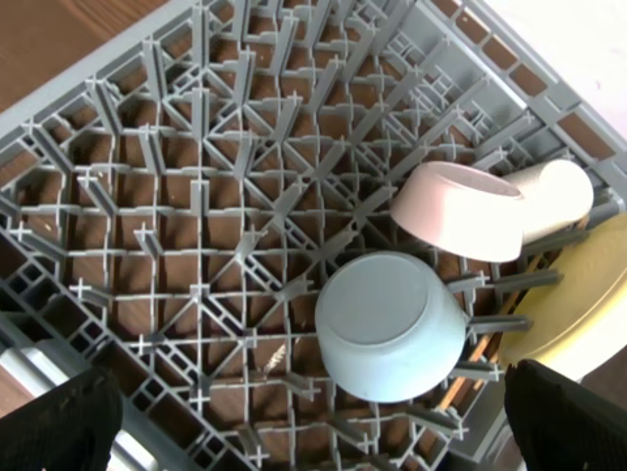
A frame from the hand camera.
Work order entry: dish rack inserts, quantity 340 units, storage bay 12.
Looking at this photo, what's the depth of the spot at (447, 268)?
~438 millimeters
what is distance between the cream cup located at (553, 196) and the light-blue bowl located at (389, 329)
~199 millimeters
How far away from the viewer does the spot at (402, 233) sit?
~426 millimeters
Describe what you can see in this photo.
A grey plastic dish rack with rows of upright prongs is seen from above, over a brown surface. Upside-down light-blue and pink dishes sit on the right side of it, along with a cream cup lying on its side and a yellow dish leaning near the edge. Much of the left side of the rack is empty, and dark gripper fingers show at the lower corners.
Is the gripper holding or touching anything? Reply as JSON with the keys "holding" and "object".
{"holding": false, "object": null}
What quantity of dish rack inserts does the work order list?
The work order lists 340 units.
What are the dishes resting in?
They are resting in a grey plastic dish rack with upright prongs.
